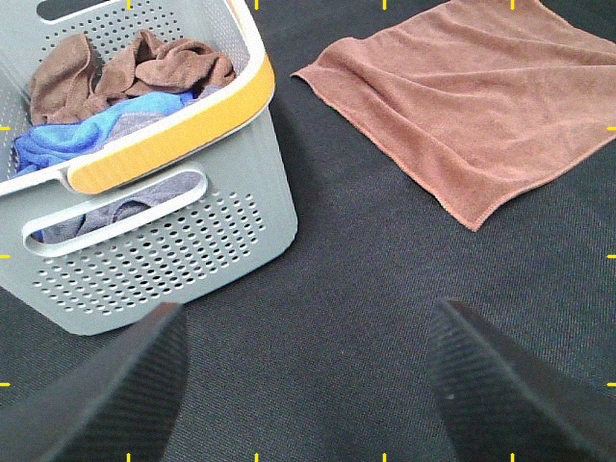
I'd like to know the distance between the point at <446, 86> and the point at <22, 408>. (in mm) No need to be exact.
550 mm.

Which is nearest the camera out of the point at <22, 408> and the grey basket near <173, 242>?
The point at <22, 408>.

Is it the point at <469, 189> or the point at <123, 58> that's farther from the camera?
The point at <123, 58>.

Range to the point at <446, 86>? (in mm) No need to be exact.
552 mm.

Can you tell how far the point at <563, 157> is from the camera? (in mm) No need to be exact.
456 mm.

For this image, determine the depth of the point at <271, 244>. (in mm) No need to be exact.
417 mm.

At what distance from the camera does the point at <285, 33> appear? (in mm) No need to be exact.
685 mm.

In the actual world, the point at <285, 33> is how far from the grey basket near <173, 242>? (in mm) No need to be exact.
433 mm.

